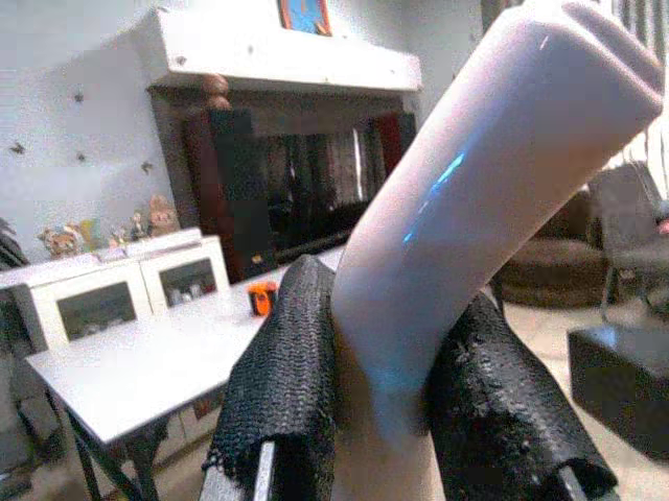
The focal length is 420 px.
<question>Give me the range from the camera to point x=435, y=394. Answer in cm. Leave out the unit.</question>
<answer>6.7</answer>
<question>Calculate the distance from point x=428, y=225 to point x=512, y=25. Answer in cm. Leave out the unit.</question>
<answer>3.1</answer>
<question>For this image, is point x=398, y=366 less than 12 cm away from the camera?</question>
<answer>Yes.</answer>
<question>So how far is point x=486, y=342 from point x=398, y=366? Answer in cm. Leave out the unit.</question>
<answer>1.4</answer>
<question>Report the depth value at point x=387, y=431. Answer in cm. Leave out the unit.</question>
<answer>7.4</answer>
